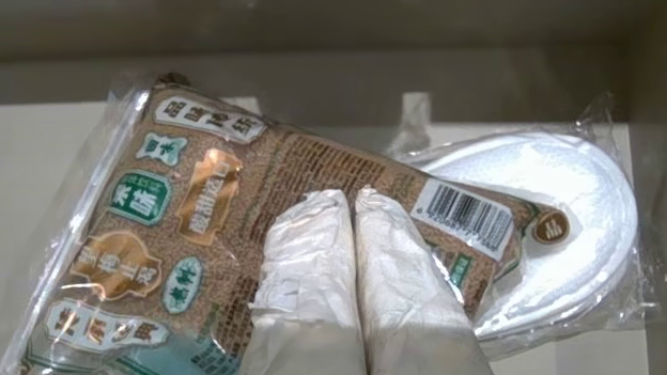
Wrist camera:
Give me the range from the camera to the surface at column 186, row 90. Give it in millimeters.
444 millimeters
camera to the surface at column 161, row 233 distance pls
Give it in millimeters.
390 millimeters
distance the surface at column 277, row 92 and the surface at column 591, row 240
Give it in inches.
8.6 inches
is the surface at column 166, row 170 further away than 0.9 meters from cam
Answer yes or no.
no
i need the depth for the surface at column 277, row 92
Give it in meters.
0.476 meters
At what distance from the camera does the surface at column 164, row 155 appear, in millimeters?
403 millimeters
